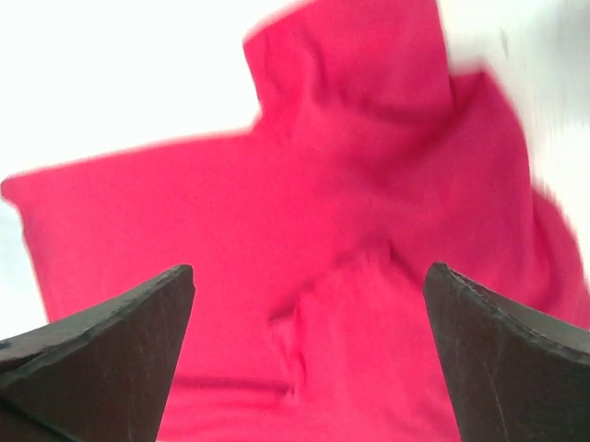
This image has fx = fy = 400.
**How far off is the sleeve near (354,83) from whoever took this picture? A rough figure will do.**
12 inches.

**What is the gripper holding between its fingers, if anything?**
Nothing that can be seen

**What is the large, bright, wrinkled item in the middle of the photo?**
A piece of cloth, possibly a shirt

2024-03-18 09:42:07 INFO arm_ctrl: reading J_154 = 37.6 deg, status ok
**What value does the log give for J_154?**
The log gives J_154 as 37.6 degrees.

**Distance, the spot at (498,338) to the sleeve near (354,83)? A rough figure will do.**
10 inches.

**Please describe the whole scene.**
A bright pinkish-red piece of fabric, possibly a garment, lies wrinkled on a pale surface. Two dark gripper fingers reach in from the lower left and lower right. The picture is slightly blurry.

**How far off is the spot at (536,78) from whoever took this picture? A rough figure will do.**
9 inches.

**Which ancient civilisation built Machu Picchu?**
The Inca

